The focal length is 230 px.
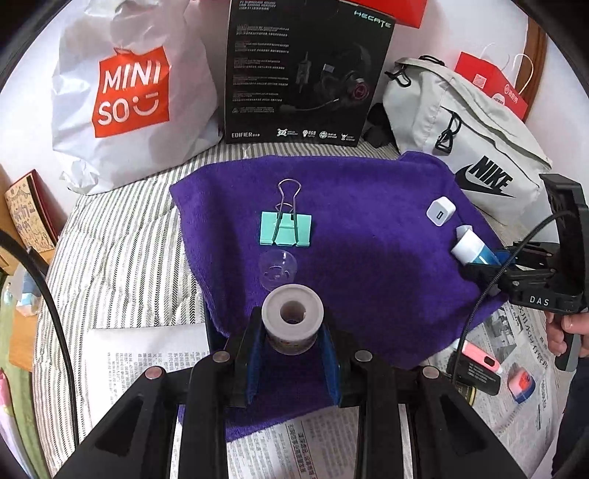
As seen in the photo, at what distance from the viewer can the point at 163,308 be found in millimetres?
150

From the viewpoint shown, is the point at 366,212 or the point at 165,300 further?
the point at 366,212

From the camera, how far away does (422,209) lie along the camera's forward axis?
0.823 feet

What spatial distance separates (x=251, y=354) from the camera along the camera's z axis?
81mm

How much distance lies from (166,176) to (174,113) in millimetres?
86

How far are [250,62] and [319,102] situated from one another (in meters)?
0.11

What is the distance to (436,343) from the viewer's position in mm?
151

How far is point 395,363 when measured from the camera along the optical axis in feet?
0.46

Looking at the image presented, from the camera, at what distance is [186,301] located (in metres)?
0.16

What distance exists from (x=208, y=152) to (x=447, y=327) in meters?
0.34

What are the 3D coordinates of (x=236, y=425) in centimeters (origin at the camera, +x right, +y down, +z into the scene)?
(-3.4, 10.6, 10.9)

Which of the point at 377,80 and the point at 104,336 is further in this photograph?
the point at 377,80

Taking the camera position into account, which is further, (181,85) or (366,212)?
(366,212)

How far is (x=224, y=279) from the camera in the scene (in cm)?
14.8

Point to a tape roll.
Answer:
(292,324)

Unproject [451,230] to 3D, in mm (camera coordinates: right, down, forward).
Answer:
(207, -32, 238)

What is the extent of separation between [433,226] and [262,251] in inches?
8.11

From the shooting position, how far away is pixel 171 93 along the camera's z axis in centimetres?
14.9
